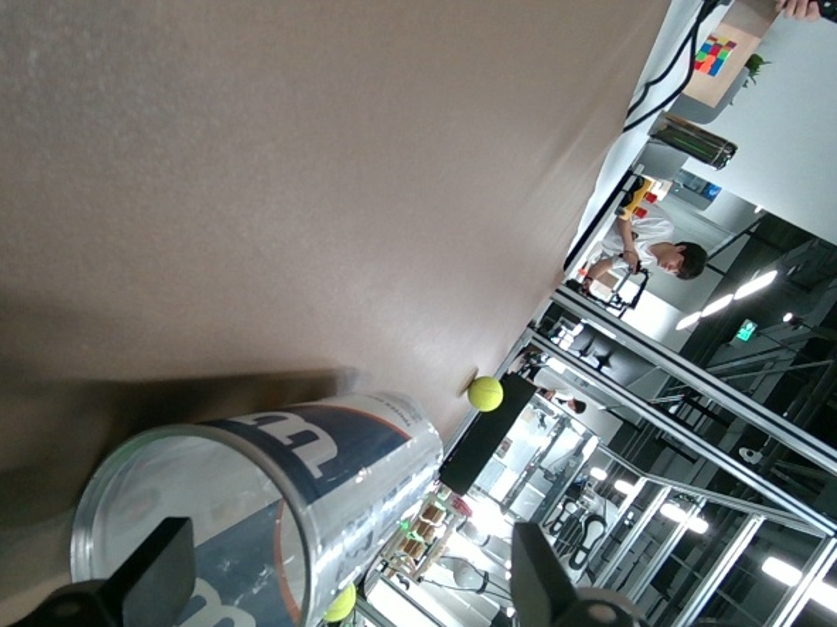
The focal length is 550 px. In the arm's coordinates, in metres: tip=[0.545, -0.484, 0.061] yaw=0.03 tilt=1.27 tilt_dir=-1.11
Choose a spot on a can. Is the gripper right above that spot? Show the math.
Can: at (293, 494)
Spot straight below the gripper: (345, 546)
Offset right in the picture ≈ 0.002 m
Offset up in the picture ≈ 0.024 m
Picture right, in the arm's axes = (cos(yaw), sin(yaw)) = (cos(0.03), sin(0.03)) = (1.000, 0.030)
Picture up, in the arm's axes = (-sin(yaw), cos(yaw)) = (-0.030, 1.000)
Move = offset right × picture right + offset up × picture up = 0.002 × (1.000, 0.030) + 0.024 × (-0.030, 1.000) = (0.001, 0.024) m
Target = tip + move = (0.545, -0.484) + (0.001, 0.024) = (0.546, -0.460) m
Length of the move = √(0.001² + 0.024²) = 0.024 m
Lined up (within 0.02 m)? 0.024 ≥ 0.02, so no
